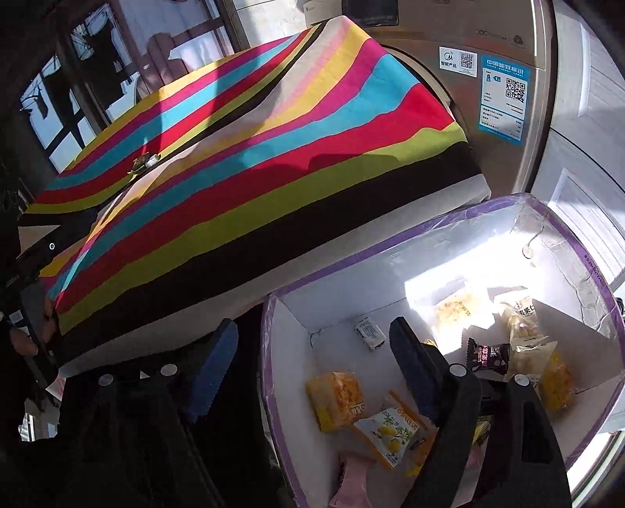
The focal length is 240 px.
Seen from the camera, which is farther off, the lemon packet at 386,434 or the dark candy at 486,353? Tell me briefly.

It would be the dark candy.

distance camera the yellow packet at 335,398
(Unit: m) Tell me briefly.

Estimated at 0.185 m.

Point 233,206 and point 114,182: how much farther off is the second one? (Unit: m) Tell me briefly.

Looks like 0.227 m.

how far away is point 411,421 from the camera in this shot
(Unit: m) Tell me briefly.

I'd say 0.168 m.

